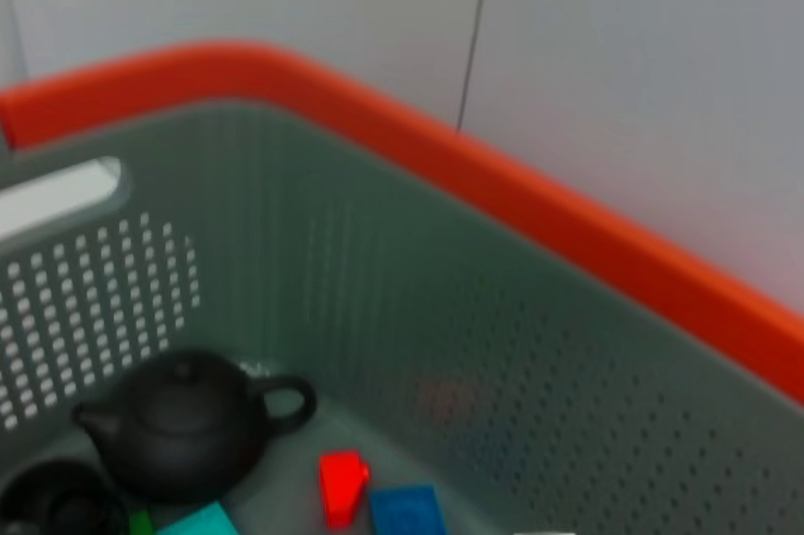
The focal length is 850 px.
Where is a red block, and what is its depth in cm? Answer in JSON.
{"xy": [343, 471], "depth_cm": 41.0}
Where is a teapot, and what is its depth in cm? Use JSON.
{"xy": [183, 428], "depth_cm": 38.5}
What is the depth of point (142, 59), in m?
0.35
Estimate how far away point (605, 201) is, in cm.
32.7
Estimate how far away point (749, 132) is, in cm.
27.9
